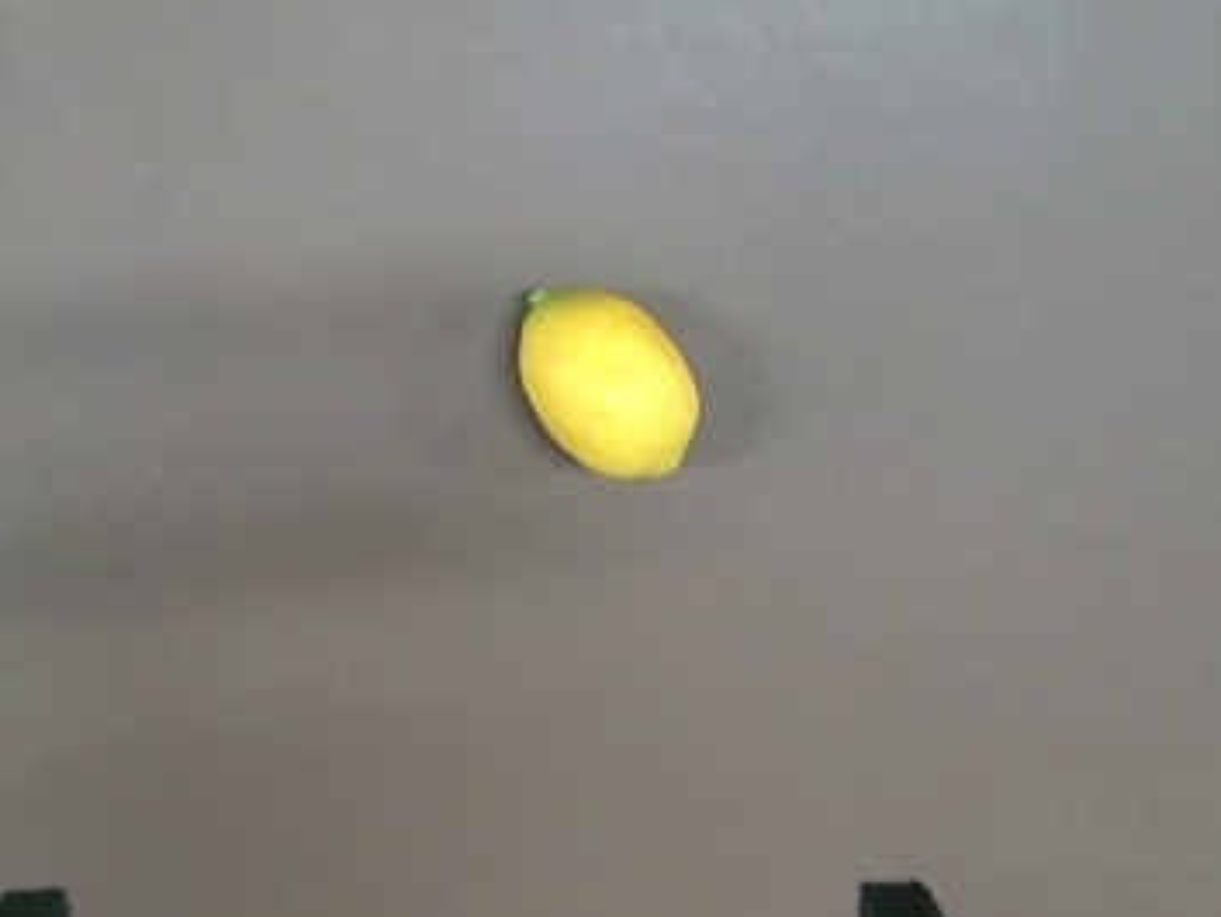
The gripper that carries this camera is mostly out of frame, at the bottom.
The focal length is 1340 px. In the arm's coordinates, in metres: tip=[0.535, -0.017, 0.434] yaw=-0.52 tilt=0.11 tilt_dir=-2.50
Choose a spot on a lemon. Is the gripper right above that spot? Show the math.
Lemon: pixel (607, 378)
Going straight down, the gripper lands at: (561, 365)
Gap right in the picture ~ 0.019 m
Gap up in the picture ~ -0.004 m
Picture right, in the arm's axes = (cos(yaw), sin(yaw)) = (cos(-0.52), sin(-0.52)) = (0.868, -0.497)
Picture up, in the arm's axes = (-sin(yaw), cos(yaw)) = (0.497, 0.868)
Move = gap right * picture right + gap up * picture up = 0.019 * (0.868, -0.497) + (-0.004) * (0.497, 0.868) = (0.015, -0.013) m
Goal = tip + move = (0.535, -0.017) + (0.015, -0.013) = (0.550, -0.030) m
Length of the move = sqrt(0.015**2 + (-0.013)**2) = 0.01985 m
Lined up (within 0.02 m)? 0.01985 < 0.02, so yes
